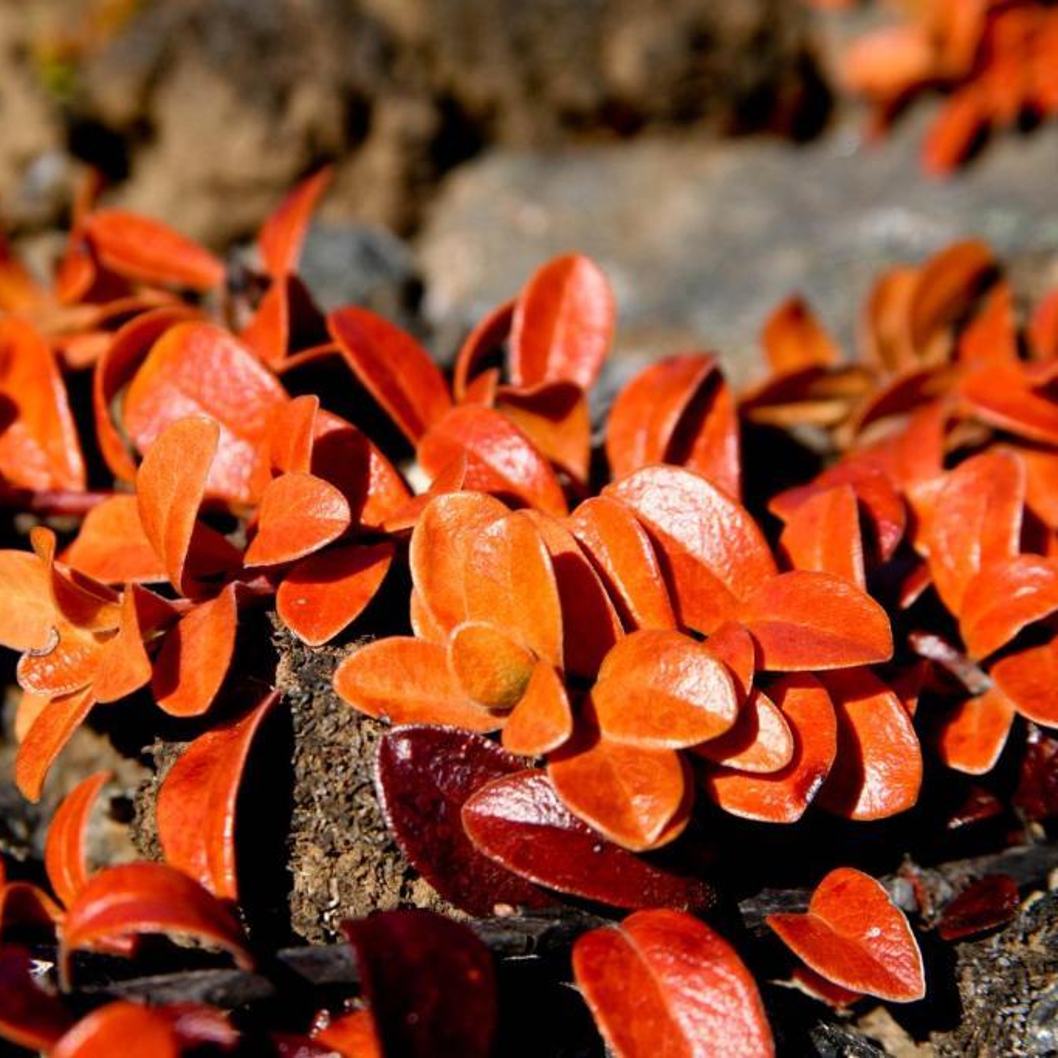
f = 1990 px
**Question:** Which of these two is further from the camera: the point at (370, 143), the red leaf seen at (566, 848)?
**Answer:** point at (370, 143)

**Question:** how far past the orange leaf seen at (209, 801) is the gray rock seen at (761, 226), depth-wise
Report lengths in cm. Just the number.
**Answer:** 14

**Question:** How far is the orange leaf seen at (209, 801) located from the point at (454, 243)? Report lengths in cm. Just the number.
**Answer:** 16

